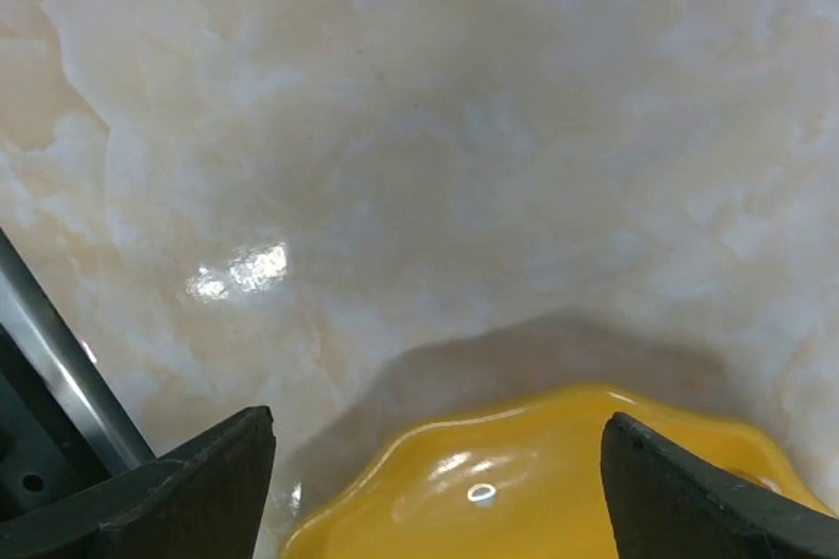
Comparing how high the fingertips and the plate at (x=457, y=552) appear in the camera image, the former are higher.
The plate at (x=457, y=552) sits 7 cm from the gripper's fingertips.
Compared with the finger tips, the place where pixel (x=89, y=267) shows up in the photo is higher.
